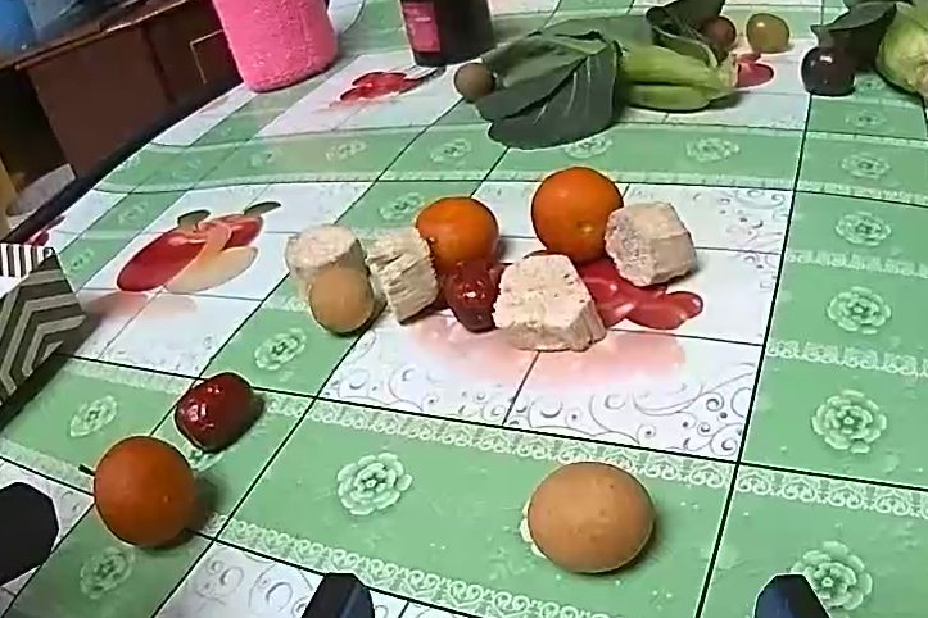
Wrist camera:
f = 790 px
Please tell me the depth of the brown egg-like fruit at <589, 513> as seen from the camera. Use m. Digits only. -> 0.174
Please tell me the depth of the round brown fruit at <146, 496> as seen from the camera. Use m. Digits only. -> 0.199
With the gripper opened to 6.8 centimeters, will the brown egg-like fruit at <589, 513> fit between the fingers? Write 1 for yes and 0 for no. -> 1
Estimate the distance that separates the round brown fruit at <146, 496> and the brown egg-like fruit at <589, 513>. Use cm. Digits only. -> 12.3
